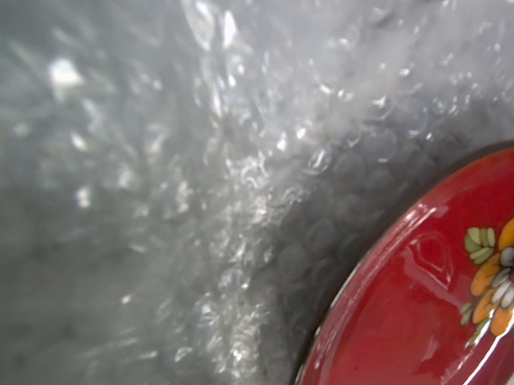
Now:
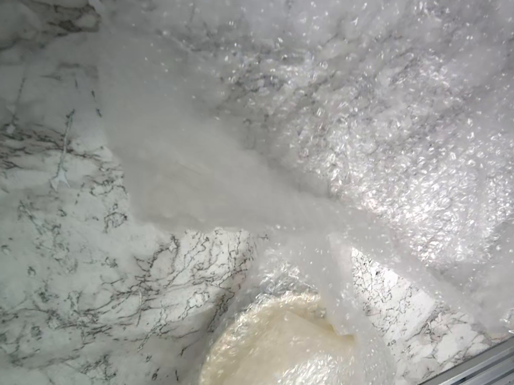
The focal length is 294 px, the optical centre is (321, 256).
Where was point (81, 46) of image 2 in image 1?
out of view
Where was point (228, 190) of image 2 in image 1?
out of view
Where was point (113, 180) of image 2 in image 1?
out of view
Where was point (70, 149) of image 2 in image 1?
out of view
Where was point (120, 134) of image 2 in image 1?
out of view
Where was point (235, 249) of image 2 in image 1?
out of view
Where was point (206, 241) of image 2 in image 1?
out of view
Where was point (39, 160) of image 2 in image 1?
out of view
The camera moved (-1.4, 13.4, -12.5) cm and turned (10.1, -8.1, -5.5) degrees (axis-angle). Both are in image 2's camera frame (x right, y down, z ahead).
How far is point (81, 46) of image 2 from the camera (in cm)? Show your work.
Same point in image 1: out of view, so can't triangulate
Depth by eye ~ 16.2 cm
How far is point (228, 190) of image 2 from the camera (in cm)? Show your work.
Same point in image 1: out of view, so can't triangulate
Depth by eye ~ 21.0 cm
